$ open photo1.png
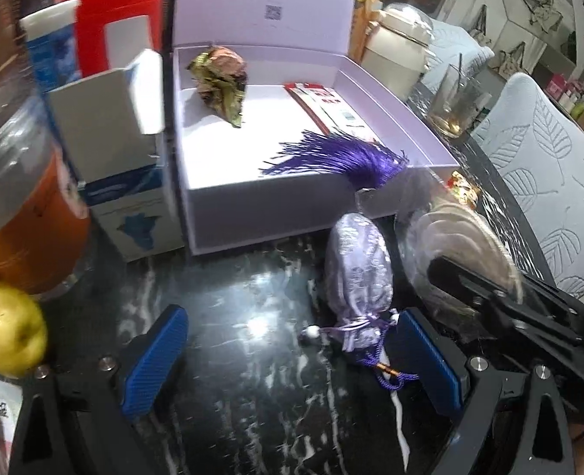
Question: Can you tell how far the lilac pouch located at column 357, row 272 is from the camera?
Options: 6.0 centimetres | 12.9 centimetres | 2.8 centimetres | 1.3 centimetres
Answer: 12.9 centimetres

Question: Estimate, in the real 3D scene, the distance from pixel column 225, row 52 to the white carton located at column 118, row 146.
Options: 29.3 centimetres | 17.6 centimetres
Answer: 17.6 centimetres

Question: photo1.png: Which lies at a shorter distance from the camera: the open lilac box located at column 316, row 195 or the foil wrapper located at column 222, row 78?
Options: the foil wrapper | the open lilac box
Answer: the open lilac box

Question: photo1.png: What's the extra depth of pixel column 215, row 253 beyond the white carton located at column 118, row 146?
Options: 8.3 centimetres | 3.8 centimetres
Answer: 8.3 centimetres

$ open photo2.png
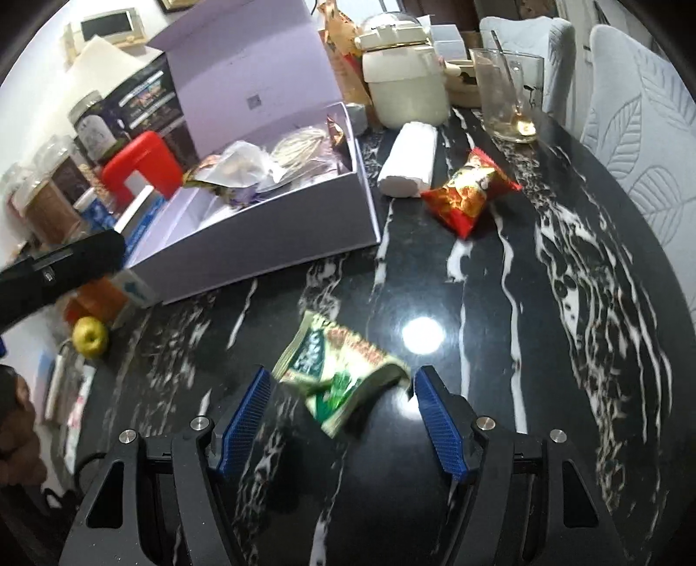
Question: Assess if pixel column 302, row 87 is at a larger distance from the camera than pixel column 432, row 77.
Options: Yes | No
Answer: Yes

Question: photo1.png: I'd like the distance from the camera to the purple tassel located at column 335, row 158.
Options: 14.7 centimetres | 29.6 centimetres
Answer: 14.7 centimetres

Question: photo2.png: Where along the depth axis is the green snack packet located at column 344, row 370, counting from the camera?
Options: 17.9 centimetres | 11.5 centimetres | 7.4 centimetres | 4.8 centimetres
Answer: 11.5 centimetres

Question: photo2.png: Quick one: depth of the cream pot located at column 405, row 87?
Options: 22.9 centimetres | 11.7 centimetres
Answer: 22.9 centimetres

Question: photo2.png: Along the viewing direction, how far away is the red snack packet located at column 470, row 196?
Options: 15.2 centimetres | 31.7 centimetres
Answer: 15.2 centimetres

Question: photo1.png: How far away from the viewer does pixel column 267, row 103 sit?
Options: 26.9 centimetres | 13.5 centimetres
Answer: 26.9 centimetres

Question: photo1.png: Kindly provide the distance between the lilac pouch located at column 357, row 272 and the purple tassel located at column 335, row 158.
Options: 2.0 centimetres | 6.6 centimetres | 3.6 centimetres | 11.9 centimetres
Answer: 6.6 centimetres

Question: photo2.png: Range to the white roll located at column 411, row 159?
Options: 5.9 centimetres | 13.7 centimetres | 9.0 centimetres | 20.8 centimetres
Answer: 20.8 centimetres

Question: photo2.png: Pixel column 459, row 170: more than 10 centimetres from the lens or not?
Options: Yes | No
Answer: Yes

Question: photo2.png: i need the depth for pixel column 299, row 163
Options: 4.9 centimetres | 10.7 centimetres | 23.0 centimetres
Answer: 23.0 centimetres

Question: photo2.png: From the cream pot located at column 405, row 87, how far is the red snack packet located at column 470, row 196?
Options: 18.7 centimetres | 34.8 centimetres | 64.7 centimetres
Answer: 18.7 centimetres

